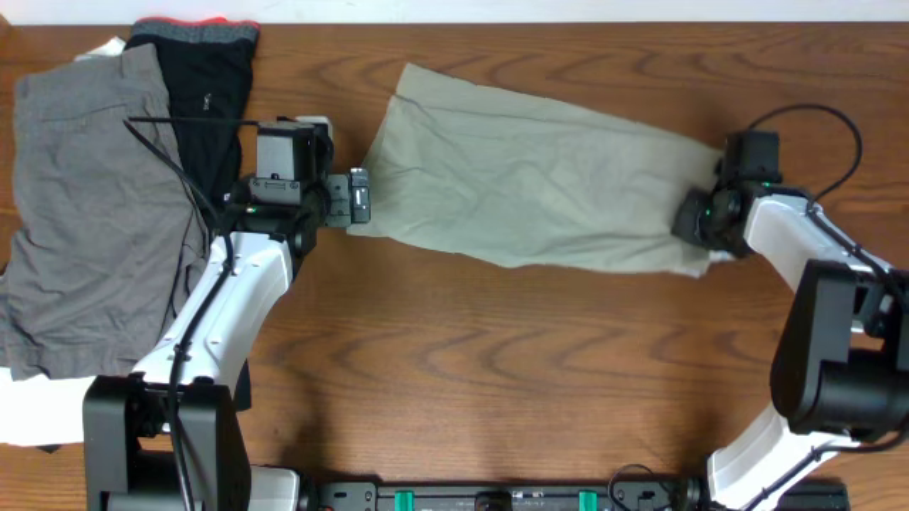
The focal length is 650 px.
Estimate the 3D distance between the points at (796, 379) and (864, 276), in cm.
9.8
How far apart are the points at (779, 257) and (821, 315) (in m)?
0.138
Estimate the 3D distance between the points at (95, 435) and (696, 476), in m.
0.602
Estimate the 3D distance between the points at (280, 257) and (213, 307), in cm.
8.8
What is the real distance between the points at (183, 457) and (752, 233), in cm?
56.0
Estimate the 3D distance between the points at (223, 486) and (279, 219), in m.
0.249
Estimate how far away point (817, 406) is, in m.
0.483
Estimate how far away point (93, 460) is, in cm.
42.9
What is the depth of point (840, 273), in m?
0.484
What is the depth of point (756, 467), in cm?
59.6
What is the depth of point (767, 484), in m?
0.608
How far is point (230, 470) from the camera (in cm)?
45.1
